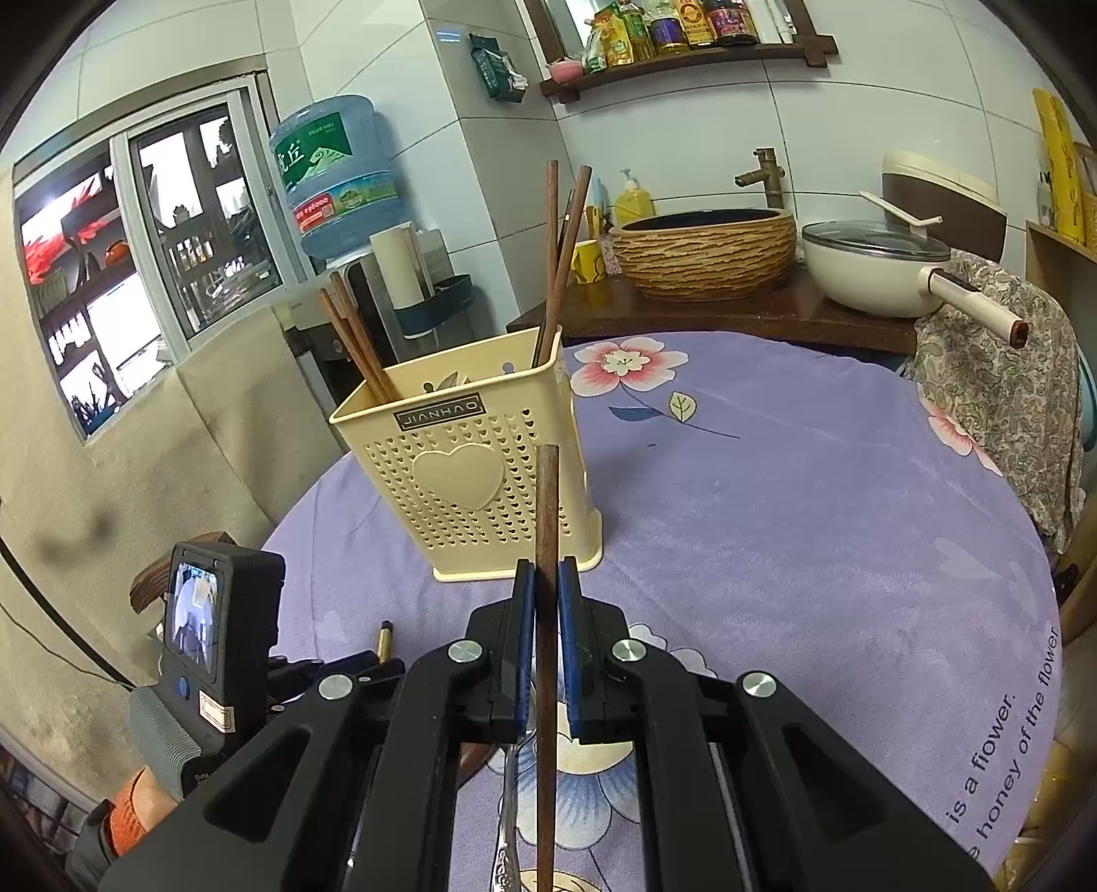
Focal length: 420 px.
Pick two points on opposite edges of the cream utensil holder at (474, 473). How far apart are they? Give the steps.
Physical span ≈ 16.7 cm
Edge pixels: (439, 352), (490, 578)
Span in pixels = sqrt((490 - 439)^2 + (578 - 352)^2) = 232 px
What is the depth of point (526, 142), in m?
0.818
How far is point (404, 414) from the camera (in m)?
0.222
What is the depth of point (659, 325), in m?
0.681
